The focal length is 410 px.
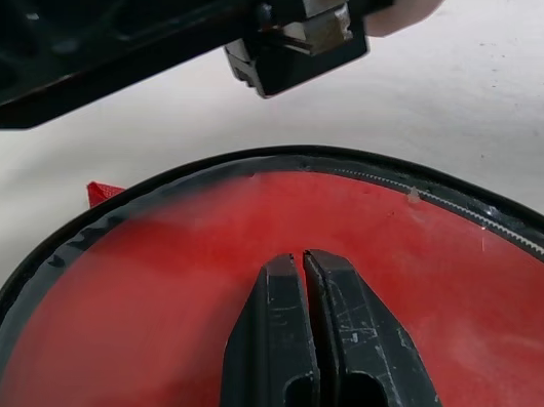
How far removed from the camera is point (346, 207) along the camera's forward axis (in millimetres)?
134

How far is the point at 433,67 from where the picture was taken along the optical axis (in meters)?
0.24

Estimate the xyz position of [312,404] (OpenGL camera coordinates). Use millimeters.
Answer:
(6, -30, -59)

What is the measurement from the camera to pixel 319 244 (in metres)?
0.12

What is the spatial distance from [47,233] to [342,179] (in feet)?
0.33

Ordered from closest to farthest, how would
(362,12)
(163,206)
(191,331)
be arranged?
1. (362,12)
2. (191,331)
3. (163,206)

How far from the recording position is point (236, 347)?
2.65 inches

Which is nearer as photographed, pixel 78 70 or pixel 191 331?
pixel 78 70

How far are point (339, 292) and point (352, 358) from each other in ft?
0.05

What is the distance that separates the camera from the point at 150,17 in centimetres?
6.8

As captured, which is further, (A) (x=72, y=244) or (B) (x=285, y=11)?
(A) (x=72, y=244)

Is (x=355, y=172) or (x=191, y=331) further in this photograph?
(x=355, y=172)

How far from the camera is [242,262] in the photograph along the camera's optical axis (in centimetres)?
12.1

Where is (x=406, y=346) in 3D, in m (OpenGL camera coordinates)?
(0.022, -0.023, -0.066)

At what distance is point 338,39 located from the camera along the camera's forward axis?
83 mm

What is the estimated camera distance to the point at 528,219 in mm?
127

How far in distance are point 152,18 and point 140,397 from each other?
0.08 metres

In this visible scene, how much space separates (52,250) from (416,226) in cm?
11.3

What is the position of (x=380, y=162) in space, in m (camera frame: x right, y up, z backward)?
(0.038, 0.015, -0.146)

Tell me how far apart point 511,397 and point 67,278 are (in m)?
0.12

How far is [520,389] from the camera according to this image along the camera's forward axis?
3.60 inches

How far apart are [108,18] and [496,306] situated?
112 millimetres

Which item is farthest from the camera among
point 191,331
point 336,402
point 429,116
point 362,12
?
point 429,116
